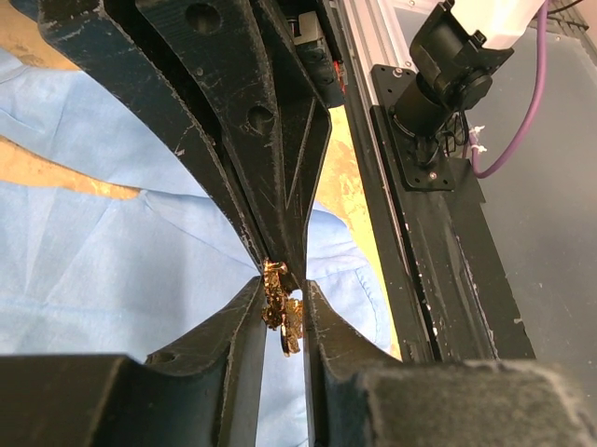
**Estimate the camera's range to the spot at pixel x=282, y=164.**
Looks like 4.9 inches.

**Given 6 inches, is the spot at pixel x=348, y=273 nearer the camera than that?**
No.

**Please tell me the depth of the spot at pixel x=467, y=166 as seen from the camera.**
18.5 inches or so.

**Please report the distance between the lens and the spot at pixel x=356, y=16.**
The depth is 21.9 inches.

